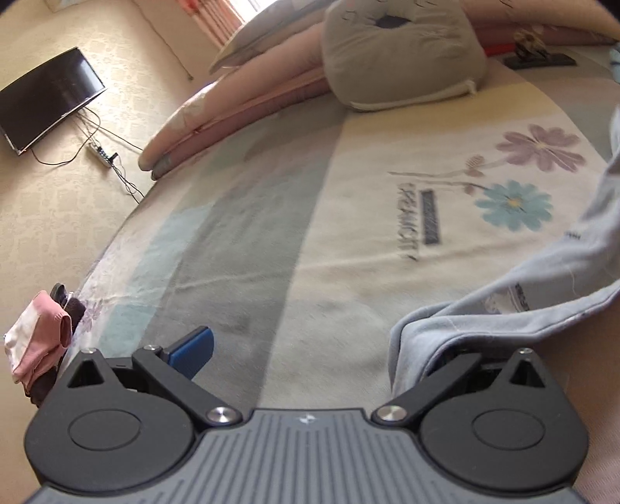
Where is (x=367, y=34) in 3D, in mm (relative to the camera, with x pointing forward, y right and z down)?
(409, 114, -427)

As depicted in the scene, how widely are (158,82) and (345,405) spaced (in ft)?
7.886

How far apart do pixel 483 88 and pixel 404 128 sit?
177mm

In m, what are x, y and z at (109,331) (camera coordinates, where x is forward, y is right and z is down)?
(0.417, -0.351, 0.123)

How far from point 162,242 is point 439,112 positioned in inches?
21.34

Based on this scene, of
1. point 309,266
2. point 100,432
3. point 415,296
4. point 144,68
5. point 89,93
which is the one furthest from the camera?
point 144,68

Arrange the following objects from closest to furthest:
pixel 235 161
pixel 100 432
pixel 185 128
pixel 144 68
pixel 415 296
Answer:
pixel 100 432 → pixel 415 296 → pixel 235 161 → pixel 185 128 → pixel 144 68

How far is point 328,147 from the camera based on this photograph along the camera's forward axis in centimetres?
42.6

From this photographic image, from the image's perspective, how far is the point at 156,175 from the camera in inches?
42.39

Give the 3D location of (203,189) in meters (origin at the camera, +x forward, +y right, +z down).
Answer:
(0.603, -0.232, -0.163)

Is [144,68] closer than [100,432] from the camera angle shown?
No

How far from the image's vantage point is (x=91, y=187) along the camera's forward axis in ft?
4.139

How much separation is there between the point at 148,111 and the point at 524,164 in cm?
216.9

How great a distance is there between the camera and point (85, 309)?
0.577 meters

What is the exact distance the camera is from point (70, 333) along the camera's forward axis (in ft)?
1.588

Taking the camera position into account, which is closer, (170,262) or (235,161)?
(170,262)

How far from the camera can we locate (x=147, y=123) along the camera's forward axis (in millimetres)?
1616

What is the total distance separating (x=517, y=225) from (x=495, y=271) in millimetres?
52

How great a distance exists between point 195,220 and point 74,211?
4.144 ft

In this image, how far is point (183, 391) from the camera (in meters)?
0.066

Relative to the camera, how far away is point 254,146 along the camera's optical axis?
2.035 ft

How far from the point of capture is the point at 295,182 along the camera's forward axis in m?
0.397

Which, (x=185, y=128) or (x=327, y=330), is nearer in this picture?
(x=327, y=330)
